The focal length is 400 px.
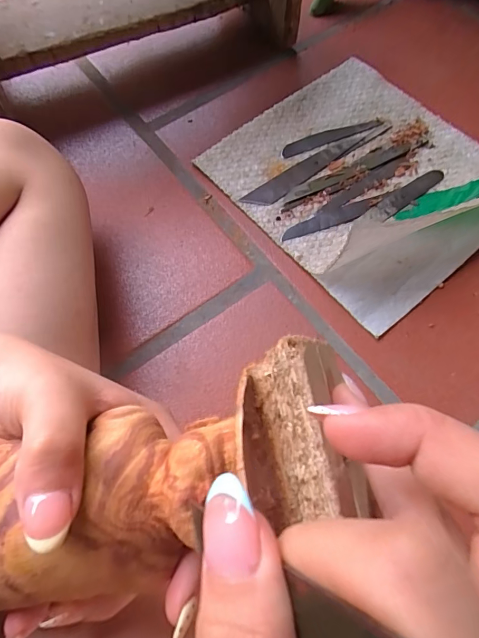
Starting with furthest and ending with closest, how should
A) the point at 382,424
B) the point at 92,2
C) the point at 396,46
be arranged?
the point at 396,46 > the point at 92,2 > the point at 382,424

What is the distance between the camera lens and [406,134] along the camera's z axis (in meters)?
0.51

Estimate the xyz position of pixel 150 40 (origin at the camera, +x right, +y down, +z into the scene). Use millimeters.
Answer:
(-126, -392, 568)

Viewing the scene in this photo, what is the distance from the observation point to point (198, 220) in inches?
18.48

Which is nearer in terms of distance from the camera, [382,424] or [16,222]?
[382,424]

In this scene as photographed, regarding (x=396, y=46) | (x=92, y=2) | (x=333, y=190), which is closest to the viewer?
(x=333, y=190)

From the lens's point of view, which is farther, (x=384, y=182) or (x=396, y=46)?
(x=396, y=46)

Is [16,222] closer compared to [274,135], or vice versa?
[16,222]

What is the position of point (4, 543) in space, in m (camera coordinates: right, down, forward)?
(-0.074, 0.071, 0.128)

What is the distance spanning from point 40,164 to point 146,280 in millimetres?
145

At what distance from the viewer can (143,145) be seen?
522mm

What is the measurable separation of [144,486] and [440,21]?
809mm

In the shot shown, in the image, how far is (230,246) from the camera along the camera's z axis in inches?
17.85

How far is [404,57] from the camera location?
2.085ft

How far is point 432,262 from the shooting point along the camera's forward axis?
1.432 ft

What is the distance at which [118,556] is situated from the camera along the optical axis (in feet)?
0.43

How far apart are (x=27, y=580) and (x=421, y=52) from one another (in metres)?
0.80

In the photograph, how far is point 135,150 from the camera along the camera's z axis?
20.48 inches

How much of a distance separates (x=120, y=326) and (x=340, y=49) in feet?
1.79

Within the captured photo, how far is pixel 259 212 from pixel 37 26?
36.9cm

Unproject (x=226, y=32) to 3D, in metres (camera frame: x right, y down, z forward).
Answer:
(-0.020, -0.436, 0.613)

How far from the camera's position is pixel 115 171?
0.51 m

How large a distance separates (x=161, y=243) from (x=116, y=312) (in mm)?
96
